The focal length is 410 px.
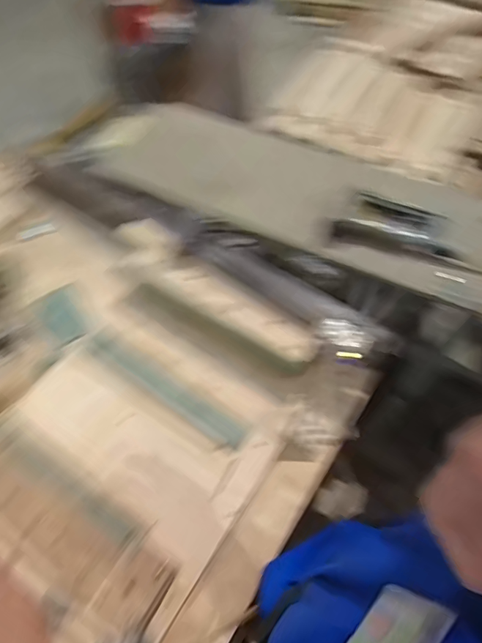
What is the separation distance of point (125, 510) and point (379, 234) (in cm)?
64.2

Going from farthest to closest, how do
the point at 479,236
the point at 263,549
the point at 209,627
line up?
the point at 479,236
the point at 263,549
the point at 209,627

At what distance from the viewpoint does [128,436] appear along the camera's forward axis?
27.89 inches

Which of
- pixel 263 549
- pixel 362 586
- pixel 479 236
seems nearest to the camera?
pixel 362 586

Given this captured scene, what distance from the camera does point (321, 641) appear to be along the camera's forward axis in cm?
37.4

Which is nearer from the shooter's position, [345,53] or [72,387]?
[72,387]

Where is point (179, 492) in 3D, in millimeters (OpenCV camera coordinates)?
(-98, 275, 657)

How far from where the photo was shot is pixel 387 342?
2.199 ft

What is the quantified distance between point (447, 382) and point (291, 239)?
3.612 ft

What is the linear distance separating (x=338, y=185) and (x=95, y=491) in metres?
0.696

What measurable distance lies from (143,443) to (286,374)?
0.281 metres

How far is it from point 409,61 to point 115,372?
110.8 centimetres

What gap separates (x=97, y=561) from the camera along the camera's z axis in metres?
0.550

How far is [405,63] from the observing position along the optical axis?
1.130 m

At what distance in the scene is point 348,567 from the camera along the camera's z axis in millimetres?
450

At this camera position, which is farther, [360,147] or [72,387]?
[360,147]

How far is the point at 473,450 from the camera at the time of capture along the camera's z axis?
0.208 m

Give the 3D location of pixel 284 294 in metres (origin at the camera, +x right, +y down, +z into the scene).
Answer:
(0.081, -0.050, 0.759)

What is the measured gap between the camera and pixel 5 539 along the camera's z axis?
562mm

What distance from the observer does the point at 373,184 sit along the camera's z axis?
0.809 metres

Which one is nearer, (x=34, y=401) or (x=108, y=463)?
(x=108, y=463)

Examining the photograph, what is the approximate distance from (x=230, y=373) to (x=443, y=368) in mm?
1116

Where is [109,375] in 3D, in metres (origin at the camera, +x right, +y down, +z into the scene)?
(-0.245, 0.100, 0.761)
